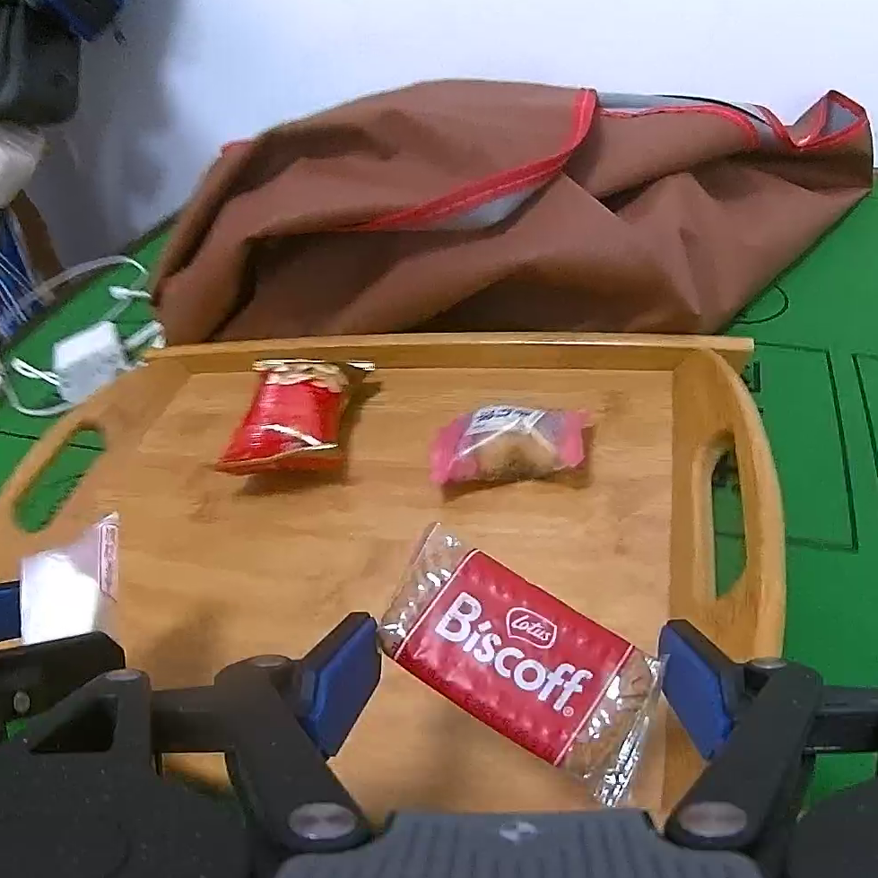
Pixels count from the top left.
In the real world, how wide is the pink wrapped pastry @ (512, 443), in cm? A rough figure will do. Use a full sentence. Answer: For the pink wrapped pastry @ (512, 443), the width is 3 centimetres.
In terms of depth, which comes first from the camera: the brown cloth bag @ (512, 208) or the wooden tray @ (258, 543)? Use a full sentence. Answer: Between the brown cloth bag @ (512, 208) and the wooden tray @ (258, 543), the one more in the foreground is the wooden tray.
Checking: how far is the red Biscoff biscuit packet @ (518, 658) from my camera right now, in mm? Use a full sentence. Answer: Seen from the camera, the red Biscoff biscuit packet @ (518, 658) lies at a depth of 135 millimetres.
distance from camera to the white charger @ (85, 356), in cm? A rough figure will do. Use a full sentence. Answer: The white charger @ (85, 356) sits 40 centimetres from the camera.
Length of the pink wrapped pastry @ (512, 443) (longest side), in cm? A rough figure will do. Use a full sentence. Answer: From one end to the other, the pink wrapped pastry @ (512, 443) is roughly 7 centimetres.
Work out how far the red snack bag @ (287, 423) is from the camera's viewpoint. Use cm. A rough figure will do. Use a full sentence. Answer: The distance between the lens and the red snack bag @ (287, 423) is 29 centimetres.
